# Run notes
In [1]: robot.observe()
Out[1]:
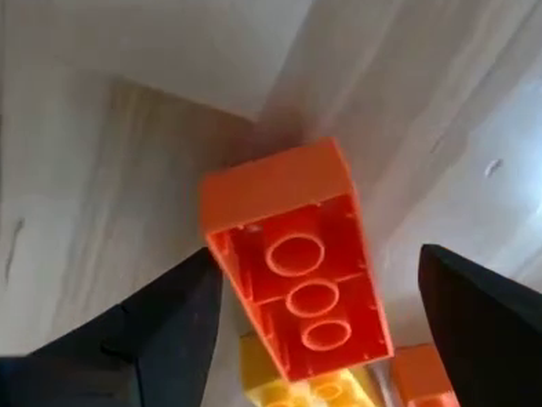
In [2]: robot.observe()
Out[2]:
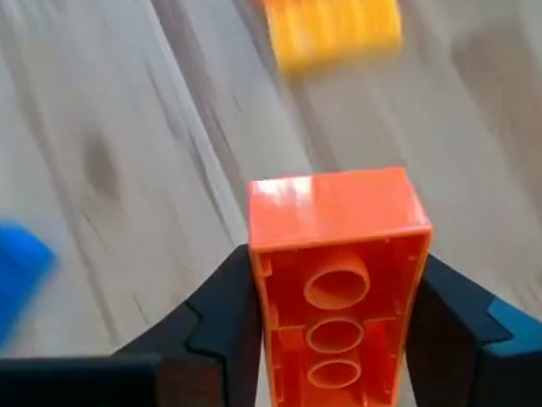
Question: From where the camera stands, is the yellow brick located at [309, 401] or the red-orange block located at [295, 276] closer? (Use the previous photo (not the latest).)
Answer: the red-orange block

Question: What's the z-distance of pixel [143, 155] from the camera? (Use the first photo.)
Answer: ~0.102 meters

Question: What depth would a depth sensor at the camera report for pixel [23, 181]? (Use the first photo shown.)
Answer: ~0.103 meters

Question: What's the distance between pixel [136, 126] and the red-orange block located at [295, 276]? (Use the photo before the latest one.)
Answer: ~0.048 meters

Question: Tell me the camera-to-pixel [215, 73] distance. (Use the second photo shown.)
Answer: ~0.248 meters

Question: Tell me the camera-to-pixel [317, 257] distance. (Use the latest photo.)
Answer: ~0.080 meters

